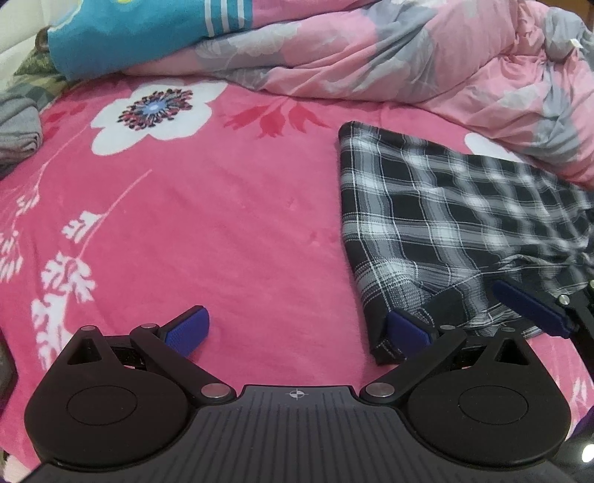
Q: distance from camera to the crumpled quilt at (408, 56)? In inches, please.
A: 12.7 inches
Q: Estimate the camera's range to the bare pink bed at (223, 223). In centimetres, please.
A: 21.3 centimetres
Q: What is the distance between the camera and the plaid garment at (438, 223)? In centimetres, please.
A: 22.4 centimetres
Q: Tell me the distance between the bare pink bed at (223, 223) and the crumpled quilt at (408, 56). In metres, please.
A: 0.366 metres
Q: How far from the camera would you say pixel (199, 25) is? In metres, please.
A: 0.323 metres
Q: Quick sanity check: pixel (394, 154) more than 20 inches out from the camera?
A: nope
